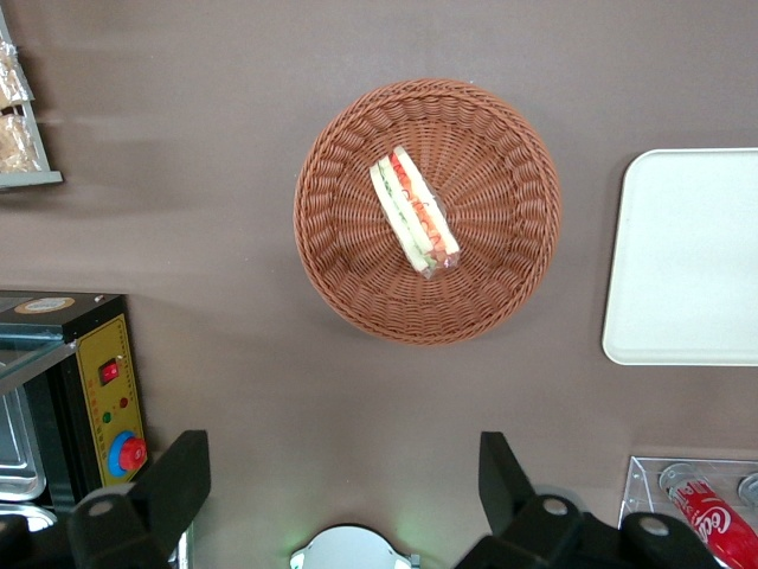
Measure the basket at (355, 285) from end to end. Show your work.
Actual size ≈ 29.0 cm
Edge pixels: (294, 212), (560, 212)
Size in pixels = 560 − 294 = 266 px
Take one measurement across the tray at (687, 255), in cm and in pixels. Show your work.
Actual size ≈ 26.8 cm
Edge pixels: (679, 149), (679, 364)
Size in pixels = 364 − 149 = 215 px
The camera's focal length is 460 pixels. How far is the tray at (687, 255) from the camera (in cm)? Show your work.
Distance from the camera = focal length × actual size / size in pixels = 460 × 26.8 / 215 = 57.3 cm
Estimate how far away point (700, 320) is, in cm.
57.3
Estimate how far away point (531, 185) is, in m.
0.505
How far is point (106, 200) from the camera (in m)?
0.581
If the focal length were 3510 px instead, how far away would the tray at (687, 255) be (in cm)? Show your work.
Distance from the camera = focal length × actual size / size in pixels = 3510 × 26.8 / 215 = 437.5 cm
